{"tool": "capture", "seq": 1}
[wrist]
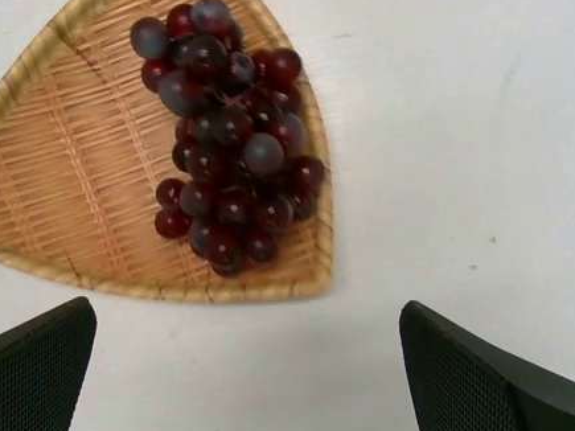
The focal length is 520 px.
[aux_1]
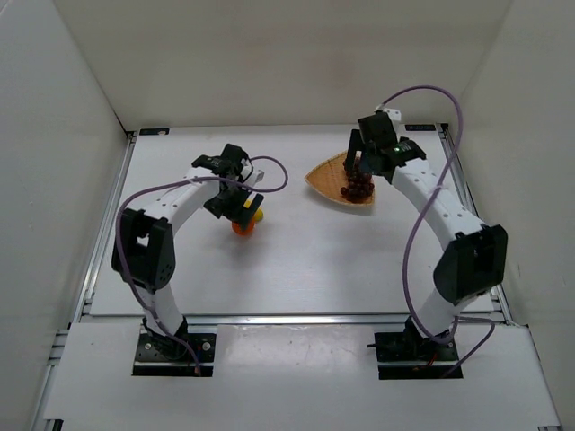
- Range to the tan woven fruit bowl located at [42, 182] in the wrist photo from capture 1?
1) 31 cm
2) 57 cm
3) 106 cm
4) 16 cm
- 1
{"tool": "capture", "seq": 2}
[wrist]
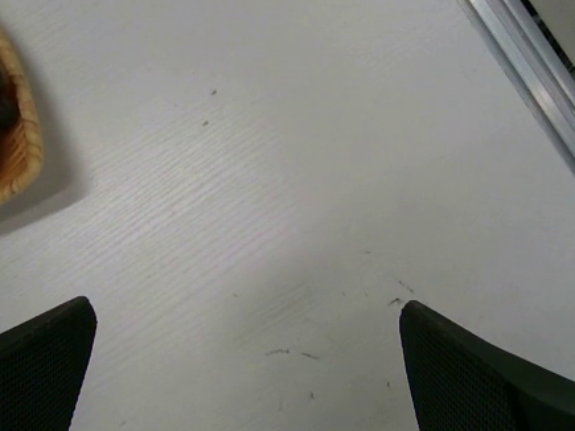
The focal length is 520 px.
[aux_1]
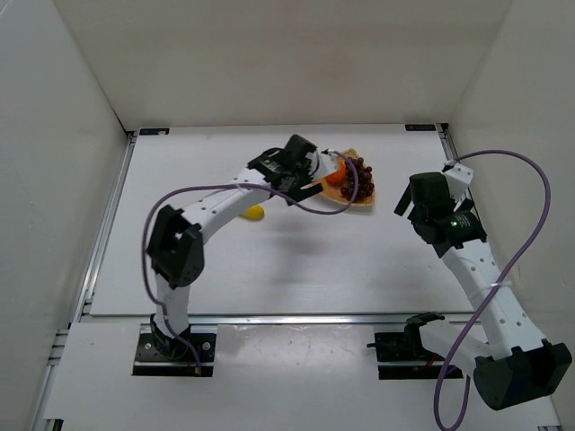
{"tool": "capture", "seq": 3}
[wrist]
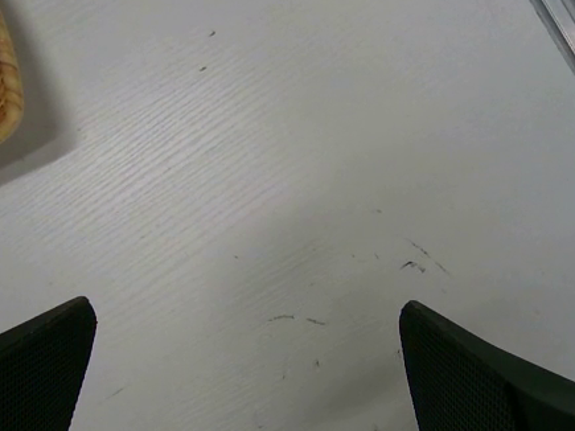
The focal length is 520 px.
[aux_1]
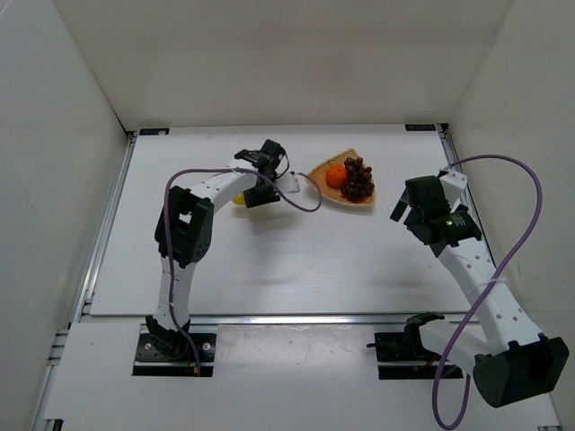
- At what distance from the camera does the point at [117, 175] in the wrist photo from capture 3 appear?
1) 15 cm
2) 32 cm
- 2
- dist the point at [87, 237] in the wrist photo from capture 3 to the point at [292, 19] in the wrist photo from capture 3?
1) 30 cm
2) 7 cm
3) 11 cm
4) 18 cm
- 4
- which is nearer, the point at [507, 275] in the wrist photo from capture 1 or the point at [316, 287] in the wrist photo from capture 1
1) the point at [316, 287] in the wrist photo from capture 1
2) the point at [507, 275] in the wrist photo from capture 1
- 1
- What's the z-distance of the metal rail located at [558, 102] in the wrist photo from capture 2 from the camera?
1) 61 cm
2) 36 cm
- 2
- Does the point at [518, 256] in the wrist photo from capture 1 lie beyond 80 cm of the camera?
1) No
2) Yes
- 1
